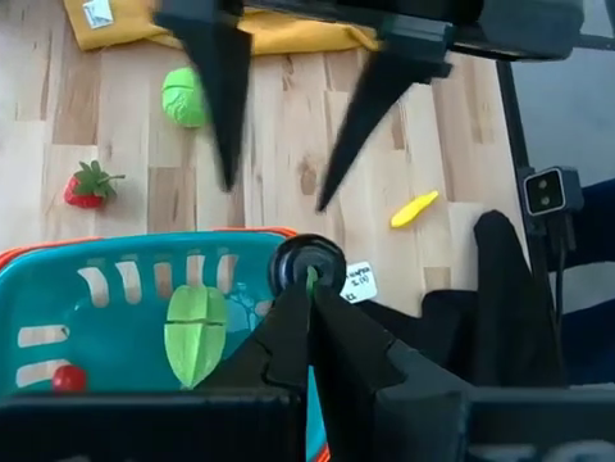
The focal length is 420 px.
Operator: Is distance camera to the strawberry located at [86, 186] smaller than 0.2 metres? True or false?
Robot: false
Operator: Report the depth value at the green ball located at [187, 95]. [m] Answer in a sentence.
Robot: The distance between the lens and the green ball located at [187, 95] is 0.358 metres.
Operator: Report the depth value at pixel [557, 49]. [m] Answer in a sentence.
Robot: In camera coordinates, pixel [557, 49] has a depth of 0.180 metres.
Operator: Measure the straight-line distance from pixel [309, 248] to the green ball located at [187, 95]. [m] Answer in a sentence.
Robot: As the crow flies, pixel [309, 248] to the green ball located at [187, 95] is 0.286 metres.
